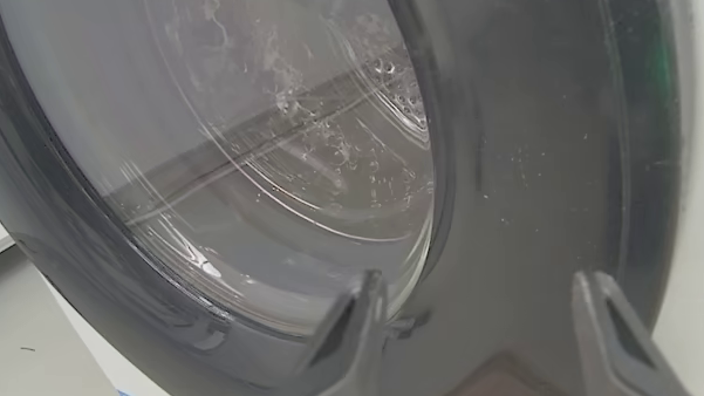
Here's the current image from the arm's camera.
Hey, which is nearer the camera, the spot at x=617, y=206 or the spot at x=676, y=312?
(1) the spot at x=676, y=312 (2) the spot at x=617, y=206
(2)
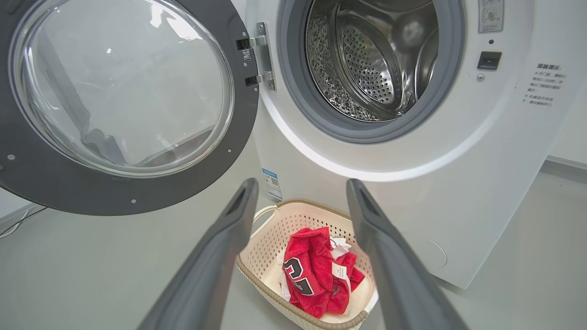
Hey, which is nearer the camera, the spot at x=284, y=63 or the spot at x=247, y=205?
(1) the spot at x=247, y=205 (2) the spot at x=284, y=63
(1)
